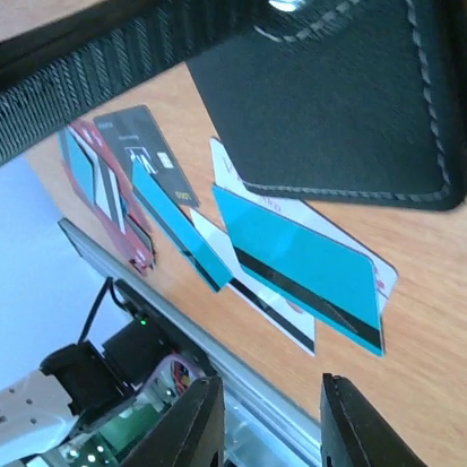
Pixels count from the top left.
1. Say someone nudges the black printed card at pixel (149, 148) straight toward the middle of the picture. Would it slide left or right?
right
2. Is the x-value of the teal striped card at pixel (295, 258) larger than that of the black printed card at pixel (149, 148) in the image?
yes
